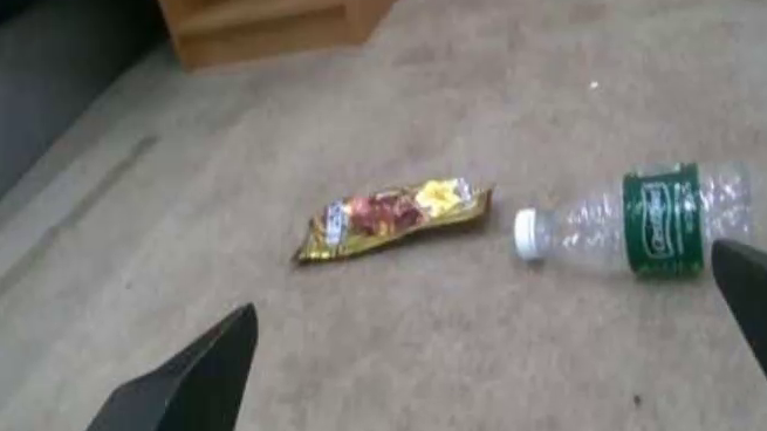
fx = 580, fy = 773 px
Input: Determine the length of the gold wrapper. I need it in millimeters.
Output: 185
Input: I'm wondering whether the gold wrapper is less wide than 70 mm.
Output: yes
